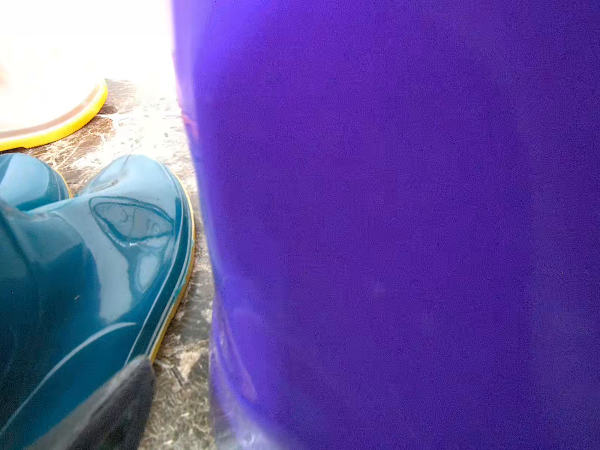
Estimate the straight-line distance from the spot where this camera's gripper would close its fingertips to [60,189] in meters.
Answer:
0.214

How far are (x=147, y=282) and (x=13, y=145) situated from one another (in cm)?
25.2

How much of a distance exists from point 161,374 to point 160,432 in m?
0.027

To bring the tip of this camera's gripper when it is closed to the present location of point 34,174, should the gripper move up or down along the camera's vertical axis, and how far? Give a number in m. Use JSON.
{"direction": "up", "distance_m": 0.085}

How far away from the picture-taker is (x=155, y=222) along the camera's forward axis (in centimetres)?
16.2

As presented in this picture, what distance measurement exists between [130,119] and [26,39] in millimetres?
113

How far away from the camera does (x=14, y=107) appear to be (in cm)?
22.8

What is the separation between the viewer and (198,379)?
0.474ft

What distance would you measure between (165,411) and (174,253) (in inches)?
3.32

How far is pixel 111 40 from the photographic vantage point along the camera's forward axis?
357 millimetres

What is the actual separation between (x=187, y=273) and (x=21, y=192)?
0.125 metres

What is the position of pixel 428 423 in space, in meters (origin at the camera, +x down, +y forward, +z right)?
(0.059, 0.085, 0.040)

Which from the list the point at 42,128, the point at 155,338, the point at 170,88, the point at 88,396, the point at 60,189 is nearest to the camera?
the point at 88,396

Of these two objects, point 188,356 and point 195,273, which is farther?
point 195,273

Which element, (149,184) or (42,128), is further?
(42,128)

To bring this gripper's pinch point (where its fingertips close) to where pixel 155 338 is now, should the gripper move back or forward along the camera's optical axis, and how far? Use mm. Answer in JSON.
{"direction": "forward", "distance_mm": 43}

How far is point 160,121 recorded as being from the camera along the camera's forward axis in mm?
293

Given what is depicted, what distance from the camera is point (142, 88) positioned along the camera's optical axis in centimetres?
33.7

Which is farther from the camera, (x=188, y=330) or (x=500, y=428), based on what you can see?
(x=188, y=330)

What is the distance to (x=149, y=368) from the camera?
0.295 ft

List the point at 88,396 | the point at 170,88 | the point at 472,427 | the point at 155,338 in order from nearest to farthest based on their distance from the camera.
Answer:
1. the point at 472,427
2. the point at 88,396
3. the point at 155,338
4. the point at 170,88

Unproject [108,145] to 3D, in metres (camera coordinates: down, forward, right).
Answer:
(-0.082, 0.260, -0.213)

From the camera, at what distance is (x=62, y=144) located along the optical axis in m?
0.255

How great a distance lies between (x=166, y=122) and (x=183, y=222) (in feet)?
0.595

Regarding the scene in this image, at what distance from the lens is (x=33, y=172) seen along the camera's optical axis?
16.9 cm

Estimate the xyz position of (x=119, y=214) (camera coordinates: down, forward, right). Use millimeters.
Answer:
(-6, 150, -116)

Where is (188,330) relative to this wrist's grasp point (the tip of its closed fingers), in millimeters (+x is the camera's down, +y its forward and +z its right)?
(14, 64, -65)
